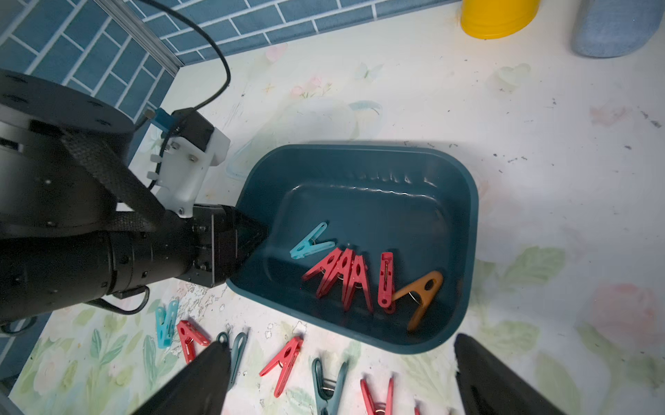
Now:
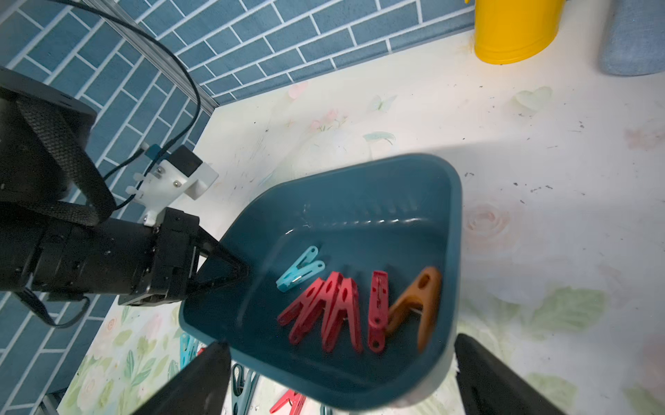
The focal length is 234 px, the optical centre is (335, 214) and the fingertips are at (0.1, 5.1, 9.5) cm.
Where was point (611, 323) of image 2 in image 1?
[570, 274]
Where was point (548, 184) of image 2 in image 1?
[524, 156]
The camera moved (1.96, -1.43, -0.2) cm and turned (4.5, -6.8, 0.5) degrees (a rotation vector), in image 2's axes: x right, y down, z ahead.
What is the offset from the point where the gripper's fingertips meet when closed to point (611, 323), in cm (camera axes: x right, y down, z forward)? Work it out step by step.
Match in image 1: (570, 274)
Lens distortion: small
With the camera's turn undone = (570, 274) rotated by (-4.5, 6.8, -0.5) degrees = (642, 302)
Disparity in x = 642 - 611 = 31 px
Pixels from centre = 642 - 335 = 307 px
Depth = (focal length * move right - pixels from centre * move ahead) / disparity = (234 * 1.96 - 307 * (-0.2)) / 31 = (458.64 - (-61.4)) / 31 = 520.04 / 31 = 16.8 cm
Right of the camera ~ 20.0 cm
Down from the camera ~ 7.3 cm
From the fingertips = (right, down, depth) - fingertips = (20.0, 7.3, 16.8) - (0.1, 5.1, 9.5) = (19.9, 2.2, 7.3) cm
Between the fingers? no
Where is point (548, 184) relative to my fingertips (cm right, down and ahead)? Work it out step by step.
Match in image 1: (524, 156)
Lens distortion: small
With the camera's turn undone = (524, 156) rotated by (-4.5, 6.8, -0.5) degrees = (570, 168)
Disparity in x = 570 - 548 = 22 px
Pixels from centre = 570 - 335 = 235 px
Depth = (focal length * move right - pixels from centre * move ahead) / disparity = (234 * 1.96 - 235 * (-0.2)) / 22 = (458.64 - (-47)) / 22 = 505.64 / 22 = 23.0 cm
Right of the camera ~ 21.1 cm
Down from the camera ~ -2.8 cm
From the fingertips = (right, down, depth) - fingertips = (21.1, -2.8, 23.0) - (0.1, 5.1, 9.5) = (21.0, -7.9, 13.5) cm
Between the fingers? no
